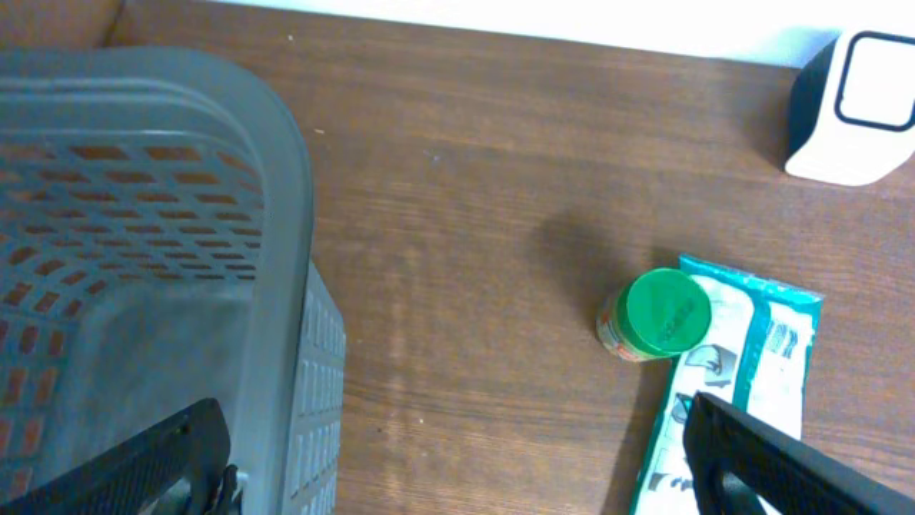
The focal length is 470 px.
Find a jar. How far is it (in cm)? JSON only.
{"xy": [655, 315], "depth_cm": 35.5}
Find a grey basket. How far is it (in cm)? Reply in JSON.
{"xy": [166, 305], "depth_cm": 41.5}
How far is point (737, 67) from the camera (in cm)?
52.0
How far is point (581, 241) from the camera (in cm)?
45.9
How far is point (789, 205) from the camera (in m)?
0.472
